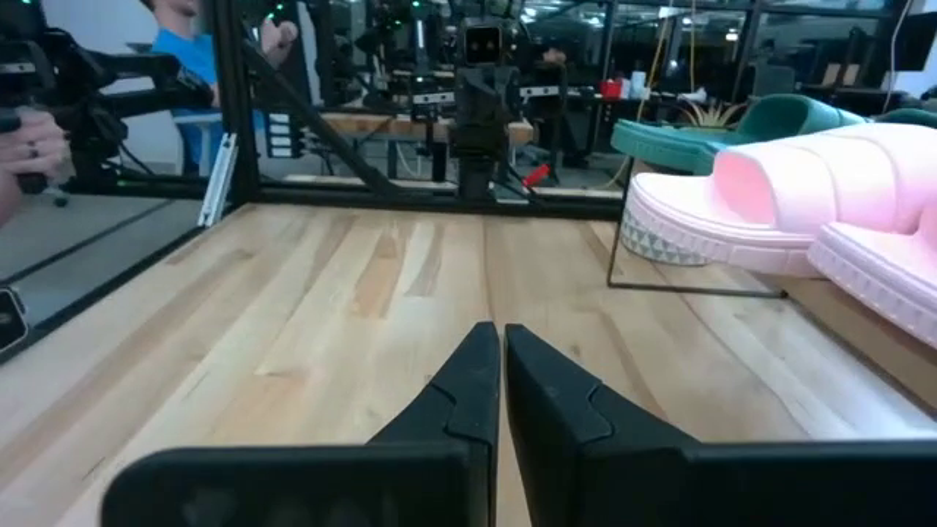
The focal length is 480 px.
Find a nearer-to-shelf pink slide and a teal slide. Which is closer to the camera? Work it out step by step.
Nearer-to-shelf pink slide: at (851, 174), depth ≈ 19.5 cm
Teal slide: at (678, 148), depth ≈ 39.7 cm
Depths: 19.5 < 39.7
Answer: nearer-to-shelf pink slide
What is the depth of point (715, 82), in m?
4.27
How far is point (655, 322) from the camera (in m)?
0.47
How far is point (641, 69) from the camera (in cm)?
415.9
